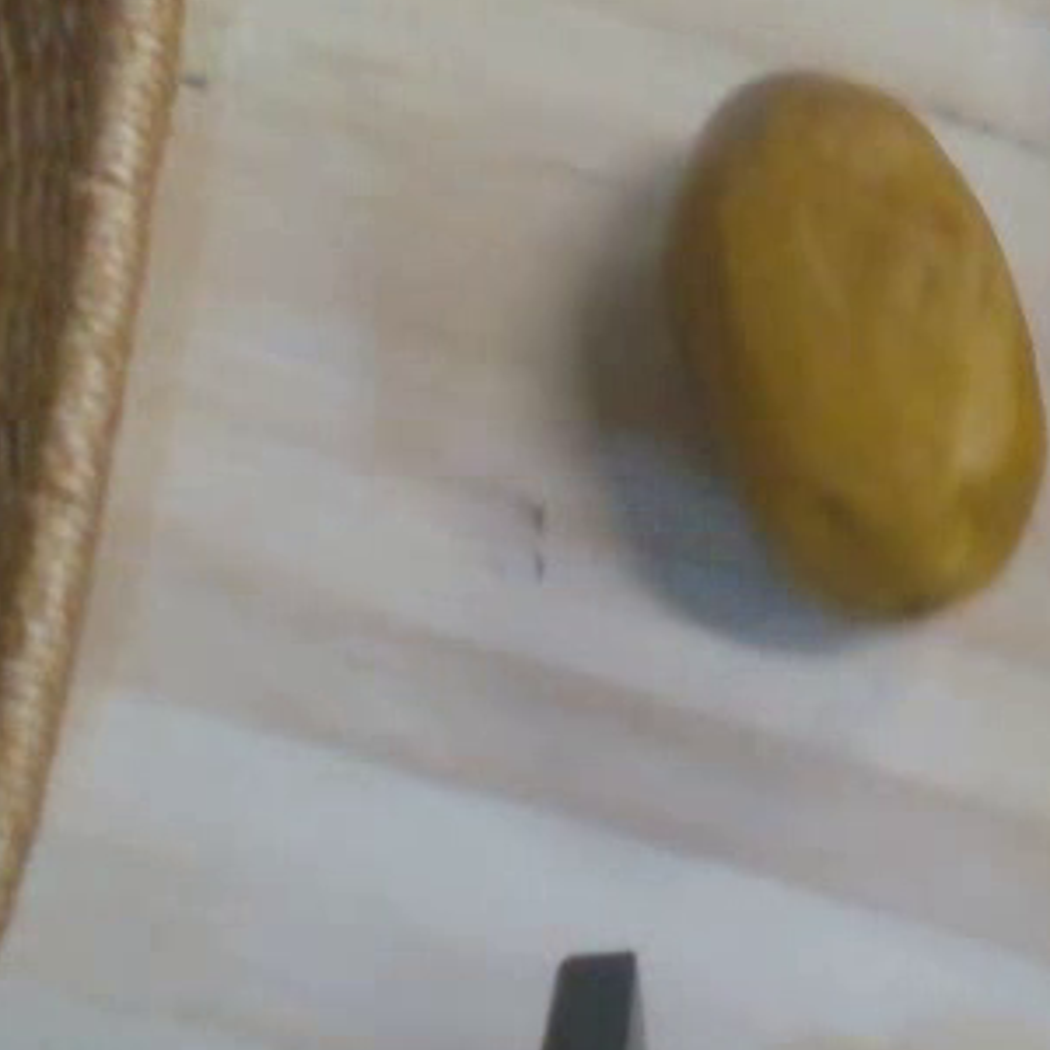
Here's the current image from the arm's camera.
If you stood behind the camera looking the way it points, which hand would be on the side of the potato: left or right?
Options: left | right
Answer: right
Would tapping the potato from the right move it closer to the middle of the image?
Options: yes | no
Answer: yes
